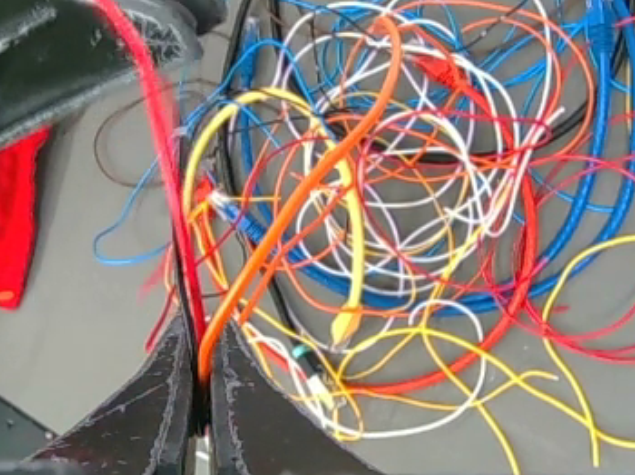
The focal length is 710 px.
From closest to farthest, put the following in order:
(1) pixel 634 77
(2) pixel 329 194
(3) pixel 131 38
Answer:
(3) pixel 131 38 → (1) pixel 634 77 → (2) pixel 329 194

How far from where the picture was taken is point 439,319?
427mm

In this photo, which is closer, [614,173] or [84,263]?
[614,173]

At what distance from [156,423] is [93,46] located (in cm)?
11.3

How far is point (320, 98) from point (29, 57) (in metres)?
0.309

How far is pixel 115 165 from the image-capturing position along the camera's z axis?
1.739ft

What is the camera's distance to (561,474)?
15.59 inches

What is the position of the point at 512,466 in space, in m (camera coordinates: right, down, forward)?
(0.104, 0.124, 0.401)

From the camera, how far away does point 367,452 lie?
1.413 feet

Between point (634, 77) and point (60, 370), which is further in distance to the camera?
point (60, 370)

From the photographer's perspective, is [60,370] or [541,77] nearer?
[541,77]

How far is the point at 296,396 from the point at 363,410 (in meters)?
0.044

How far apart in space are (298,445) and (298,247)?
1.248 feet

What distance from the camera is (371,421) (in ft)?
1.421

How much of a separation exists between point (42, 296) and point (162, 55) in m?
0.421

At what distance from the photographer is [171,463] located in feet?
0.242

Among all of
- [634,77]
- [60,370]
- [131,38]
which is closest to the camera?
[131,38]

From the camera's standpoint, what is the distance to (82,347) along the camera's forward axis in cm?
51.6

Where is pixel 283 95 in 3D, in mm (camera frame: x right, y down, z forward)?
(-23, -95, 474)

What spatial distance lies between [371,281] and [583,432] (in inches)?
5.51

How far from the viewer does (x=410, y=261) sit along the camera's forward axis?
436 millimetres

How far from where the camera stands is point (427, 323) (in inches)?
16.87

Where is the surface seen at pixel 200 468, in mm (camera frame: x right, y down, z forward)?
(-13, 26, 78)
